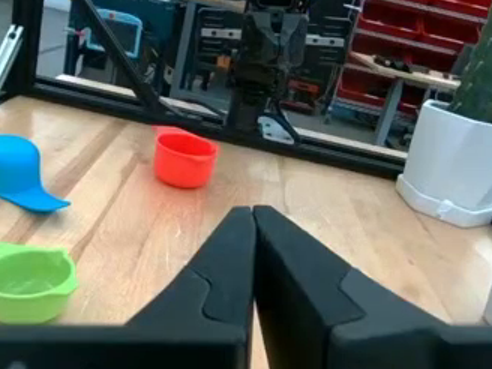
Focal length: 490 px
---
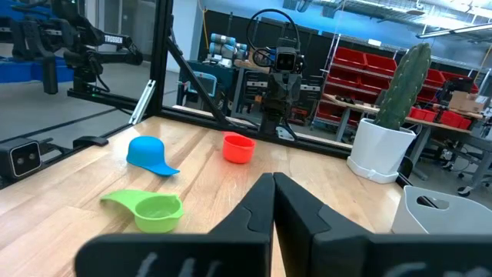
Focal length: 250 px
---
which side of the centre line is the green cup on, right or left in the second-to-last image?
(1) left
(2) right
1
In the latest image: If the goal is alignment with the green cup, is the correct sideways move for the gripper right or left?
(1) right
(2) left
2
